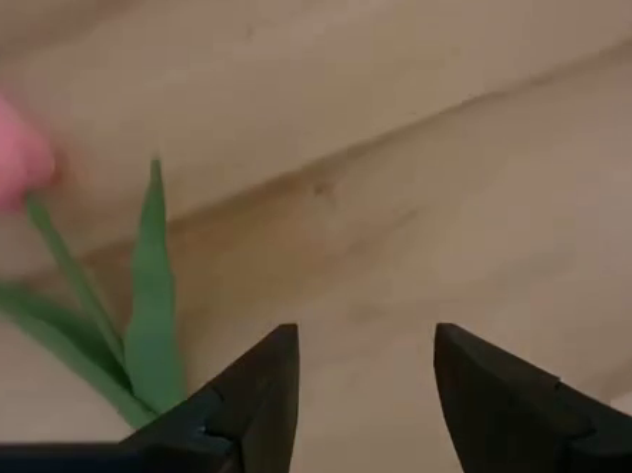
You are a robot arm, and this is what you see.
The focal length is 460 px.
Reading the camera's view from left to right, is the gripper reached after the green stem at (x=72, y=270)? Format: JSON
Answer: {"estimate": "yes"}
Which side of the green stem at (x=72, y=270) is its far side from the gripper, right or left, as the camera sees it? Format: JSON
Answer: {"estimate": "left"}
